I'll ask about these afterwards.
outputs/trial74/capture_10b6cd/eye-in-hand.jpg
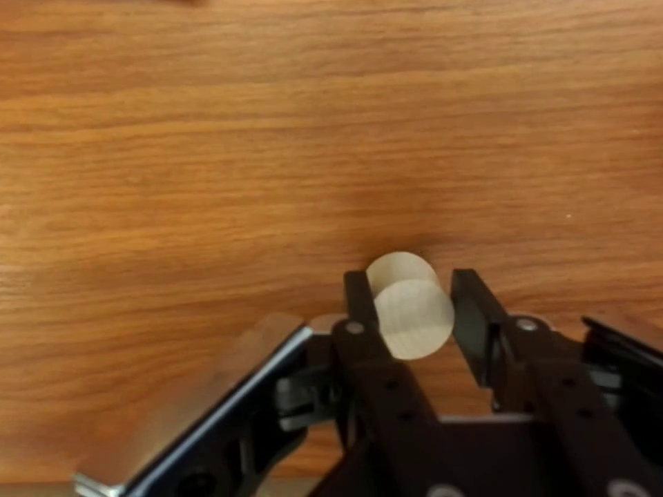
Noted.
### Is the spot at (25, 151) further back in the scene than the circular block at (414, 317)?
yes

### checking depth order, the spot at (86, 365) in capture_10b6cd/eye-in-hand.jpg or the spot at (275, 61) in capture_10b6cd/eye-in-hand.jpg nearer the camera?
the spot at (275, 61) in capture_10b6cd/eye-in-hand.jpg

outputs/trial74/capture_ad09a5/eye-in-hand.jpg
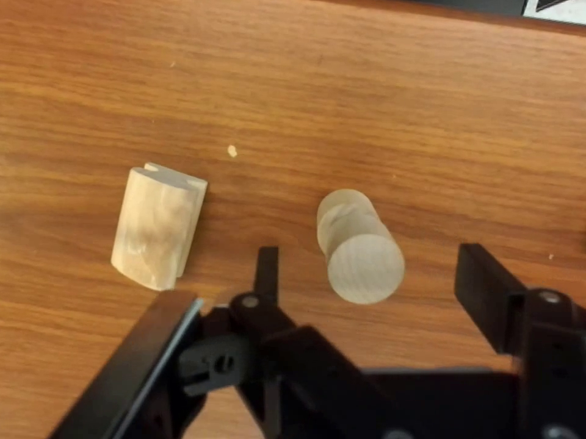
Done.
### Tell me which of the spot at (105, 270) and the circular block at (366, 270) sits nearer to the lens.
the circular block at (366, 270)

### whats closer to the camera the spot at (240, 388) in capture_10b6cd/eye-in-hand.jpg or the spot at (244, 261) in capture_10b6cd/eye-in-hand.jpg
the spot at (240, 388) in capture_10b6cd/eye-in-hand.jpg

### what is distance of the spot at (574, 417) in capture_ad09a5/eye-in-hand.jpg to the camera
7.0 cm

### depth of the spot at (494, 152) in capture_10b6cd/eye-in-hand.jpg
18.7 cm

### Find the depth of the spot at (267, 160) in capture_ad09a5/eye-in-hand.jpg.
22.3 cm

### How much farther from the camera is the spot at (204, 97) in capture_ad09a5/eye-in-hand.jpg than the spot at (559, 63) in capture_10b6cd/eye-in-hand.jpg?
3.9 cm

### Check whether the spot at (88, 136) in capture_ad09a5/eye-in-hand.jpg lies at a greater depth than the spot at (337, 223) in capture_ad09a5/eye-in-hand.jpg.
yes

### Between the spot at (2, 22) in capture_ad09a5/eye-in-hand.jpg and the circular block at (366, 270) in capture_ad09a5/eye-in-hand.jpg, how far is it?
20.4 cm

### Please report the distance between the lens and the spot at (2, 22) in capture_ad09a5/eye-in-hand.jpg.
21.3 cm

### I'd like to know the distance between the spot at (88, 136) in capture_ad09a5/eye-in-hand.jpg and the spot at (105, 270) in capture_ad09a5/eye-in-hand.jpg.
7.1 cm

